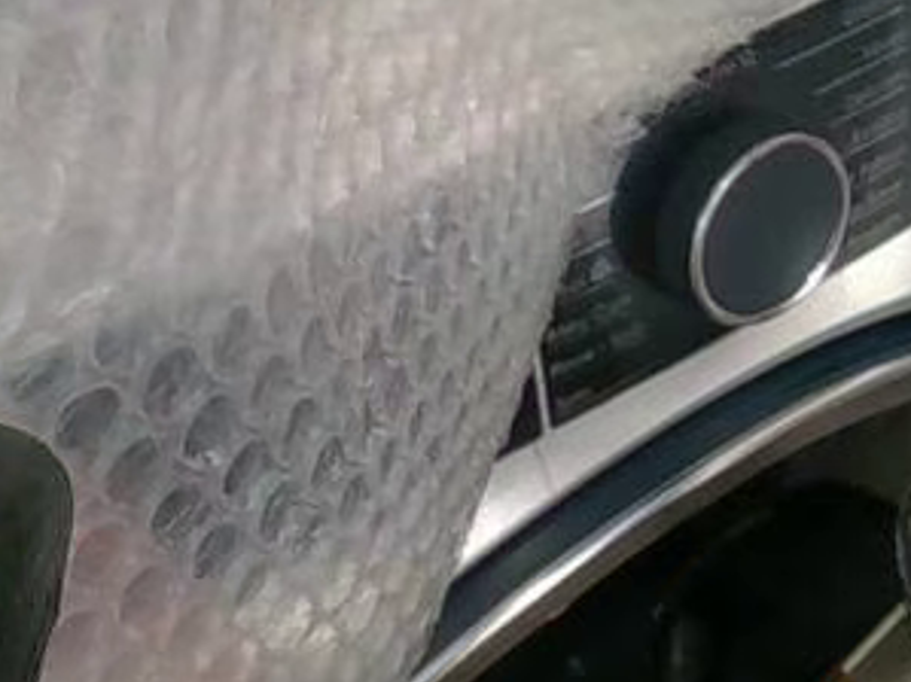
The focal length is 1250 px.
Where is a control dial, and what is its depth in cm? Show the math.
Pixel: (729, 205)
Edges: (677, 295), (791, 125)
Size in pixels = √((791 - 677)² + (295 - 125)²) = 205 px
True size ≈ 4.8 cm
Distance = focal length · true size / size in pixels = 1250 · 4.8 / 205 = 29.3 cm
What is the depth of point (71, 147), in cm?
12.0
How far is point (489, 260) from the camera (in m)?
0.209
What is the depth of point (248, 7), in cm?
14.5
